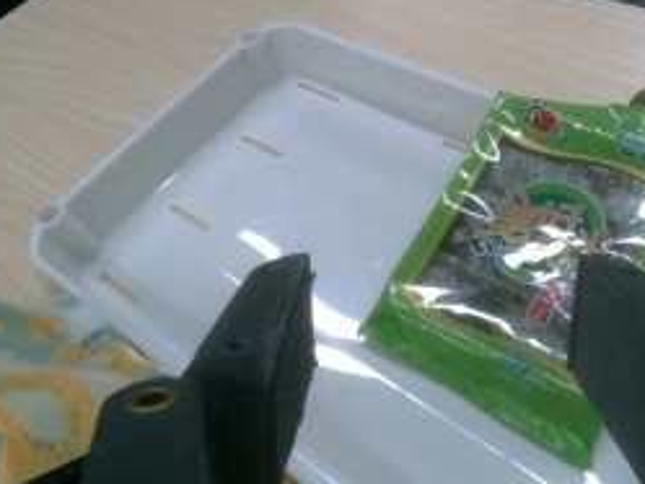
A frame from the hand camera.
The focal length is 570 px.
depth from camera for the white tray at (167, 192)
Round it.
36 cm
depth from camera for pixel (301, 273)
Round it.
10 cm
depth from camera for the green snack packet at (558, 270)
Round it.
23 cm
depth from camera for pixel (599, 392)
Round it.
9 cm
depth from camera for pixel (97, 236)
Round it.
34 cm
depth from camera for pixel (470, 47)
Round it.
37 cm
